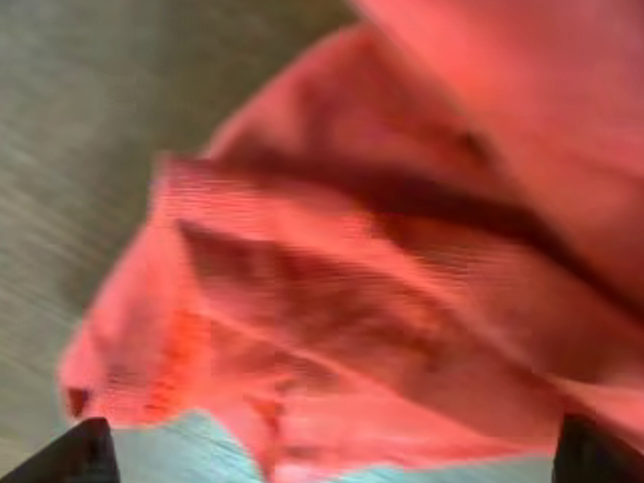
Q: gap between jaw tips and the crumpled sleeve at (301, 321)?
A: Approx. 2.0 cm
